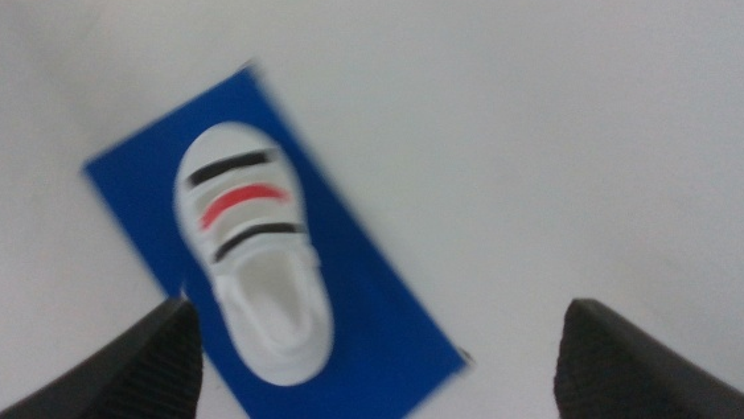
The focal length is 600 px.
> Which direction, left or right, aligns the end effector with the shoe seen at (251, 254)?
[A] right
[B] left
B
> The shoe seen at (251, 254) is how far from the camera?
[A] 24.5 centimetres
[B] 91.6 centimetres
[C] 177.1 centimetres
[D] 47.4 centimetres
A
